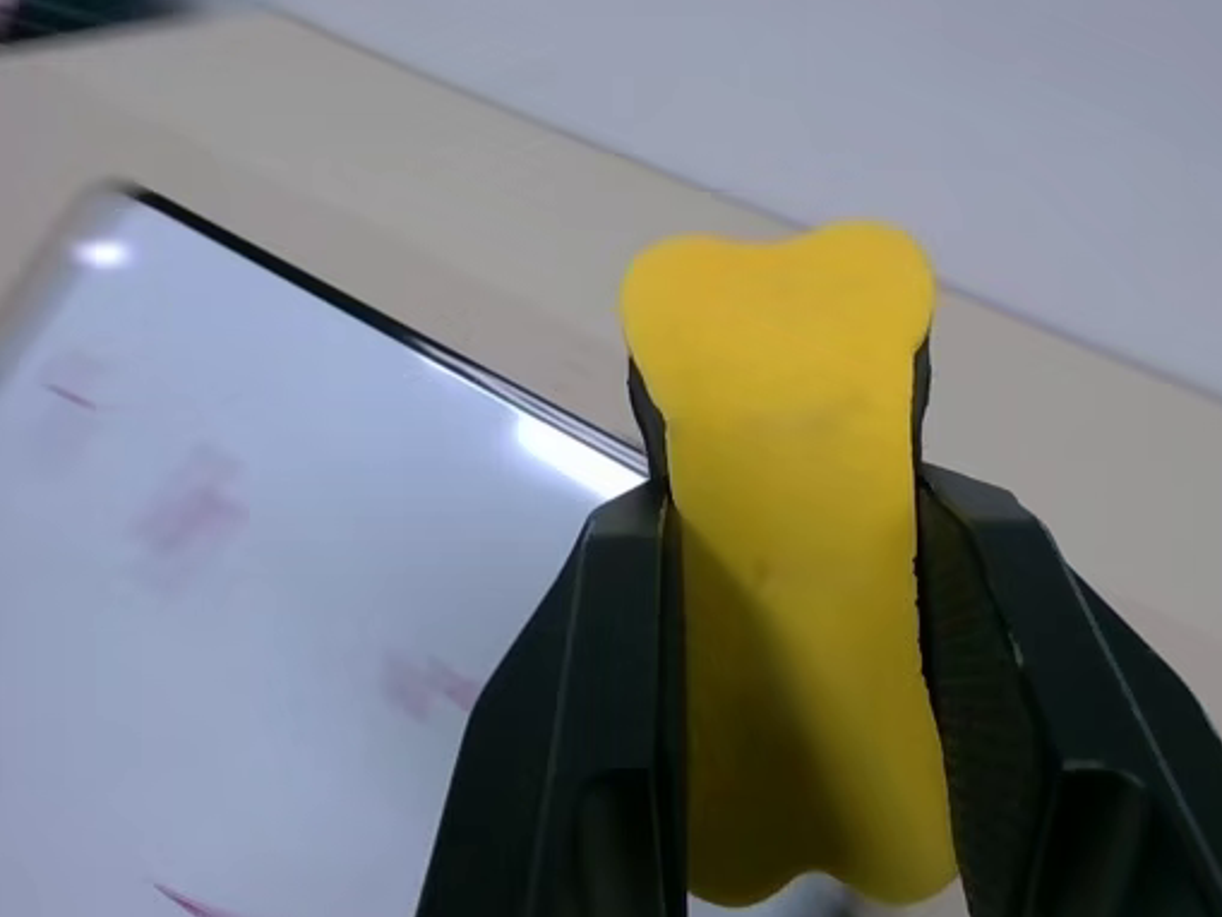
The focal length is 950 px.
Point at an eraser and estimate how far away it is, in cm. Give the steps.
Location: (793, 637)
Endpoints: (775, 244), (799, 872)
Span in the image = √((799 - 775)² + (872 - 244)²) = 628 px
True span ≈ 6.2 cm
Distance from the camera = focal length × true span / span in the image = 950 × 6.2 / 628 = 9.4 cm
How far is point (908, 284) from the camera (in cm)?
10.0
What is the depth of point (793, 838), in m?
0.089
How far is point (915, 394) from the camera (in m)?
0.098
